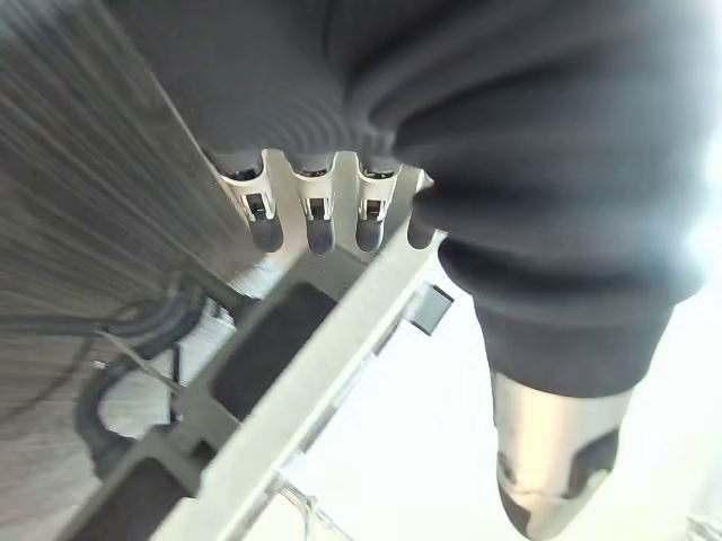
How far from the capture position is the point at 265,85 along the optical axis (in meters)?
0.071

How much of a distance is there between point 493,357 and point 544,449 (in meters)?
0.101

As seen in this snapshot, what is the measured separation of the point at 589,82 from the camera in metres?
0.048

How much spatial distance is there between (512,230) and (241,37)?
0.197 feet

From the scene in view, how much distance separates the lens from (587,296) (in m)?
0.070

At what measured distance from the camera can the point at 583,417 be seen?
0.495 ft

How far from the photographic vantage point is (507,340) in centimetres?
9.0

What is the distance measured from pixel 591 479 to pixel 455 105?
197 mm

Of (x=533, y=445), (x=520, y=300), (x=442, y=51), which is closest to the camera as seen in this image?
(x=442, y=51)

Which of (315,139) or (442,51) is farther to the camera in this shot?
(315,139)

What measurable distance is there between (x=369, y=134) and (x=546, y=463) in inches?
7.10

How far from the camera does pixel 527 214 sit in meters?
0.062

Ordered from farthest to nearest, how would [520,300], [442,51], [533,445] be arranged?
1. [533,445]
2. [520,300]
3. [442,51]

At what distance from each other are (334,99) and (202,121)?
0.040 meters

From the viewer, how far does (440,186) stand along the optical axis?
7.1 cm

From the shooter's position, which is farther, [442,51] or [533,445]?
[533,445]

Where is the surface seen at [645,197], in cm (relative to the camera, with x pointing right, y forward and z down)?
(4.5, 5.6, -1.3)

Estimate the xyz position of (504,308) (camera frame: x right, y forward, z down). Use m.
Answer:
(0.031, 0.080, 0.007)

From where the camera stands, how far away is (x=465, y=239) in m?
0.076

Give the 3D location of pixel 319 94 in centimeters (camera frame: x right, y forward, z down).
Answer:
(-1.1, 6.9, -3.7)

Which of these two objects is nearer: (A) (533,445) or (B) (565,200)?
(B) (565,200)

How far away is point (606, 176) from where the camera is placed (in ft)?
0.179
